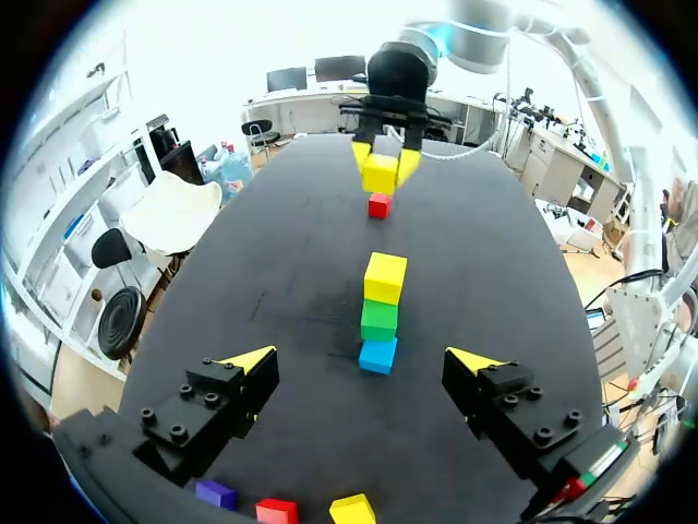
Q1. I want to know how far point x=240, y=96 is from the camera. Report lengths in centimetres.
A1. 194.7 centimetres or so.

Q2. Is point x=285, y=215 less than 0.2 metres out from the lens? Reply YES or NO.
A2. NO

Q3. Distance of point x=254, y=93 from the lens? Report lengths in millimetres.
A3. Point x=254, y=93 sits about 2148 millimetres away.

